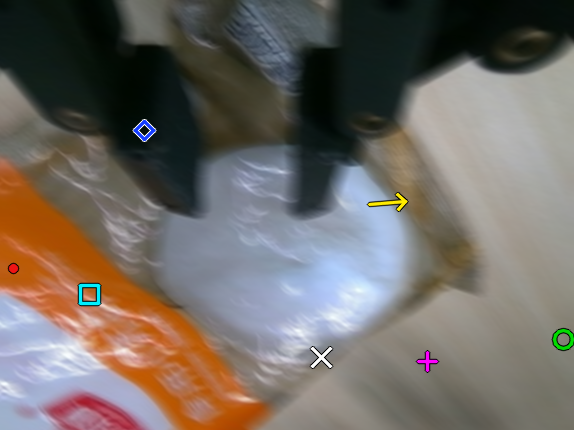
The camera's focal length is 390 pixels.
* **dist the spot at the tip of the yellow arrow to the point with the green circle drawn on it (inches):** 5
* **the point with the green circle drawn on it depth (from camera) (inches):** 8
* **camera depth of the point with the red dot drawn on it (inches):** 5
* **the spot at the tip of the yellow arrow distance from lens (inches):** 6
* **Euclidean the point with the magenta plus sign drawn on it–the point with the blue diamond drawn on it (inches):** 7
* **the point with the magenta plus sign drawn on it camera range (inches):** 8
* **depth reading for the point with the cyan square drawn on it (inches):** 5
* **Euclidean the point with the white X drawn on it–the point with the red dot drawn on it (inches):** 5
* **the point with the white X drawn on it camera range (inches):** 6
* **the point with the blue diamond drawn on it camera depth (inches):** 3
